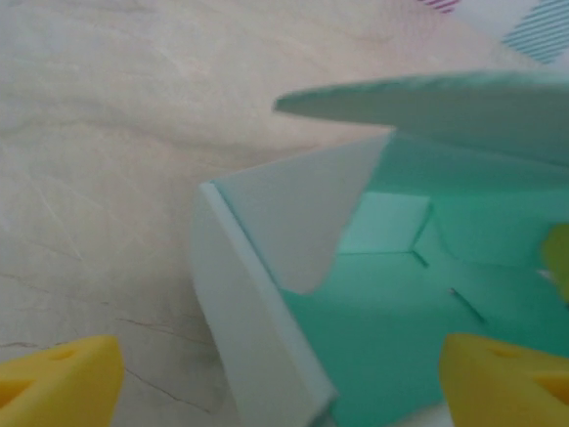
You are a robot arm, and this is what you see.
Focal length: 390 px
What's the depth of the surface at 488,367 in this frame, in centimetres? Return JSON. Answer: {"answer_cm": 7.5}
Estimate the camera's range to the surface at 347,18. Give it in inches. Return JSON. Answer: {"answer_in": 15.0}
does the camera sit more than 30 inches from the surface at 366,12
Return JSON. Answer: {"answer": false}
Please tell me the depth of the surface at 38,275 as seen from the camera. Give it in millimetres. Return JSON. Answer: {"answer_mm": 160}
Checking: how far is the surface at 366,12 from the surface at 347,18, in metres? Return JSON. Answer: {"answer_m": 0.037}
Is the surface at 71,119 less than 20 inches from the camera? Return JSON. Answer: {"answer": true}
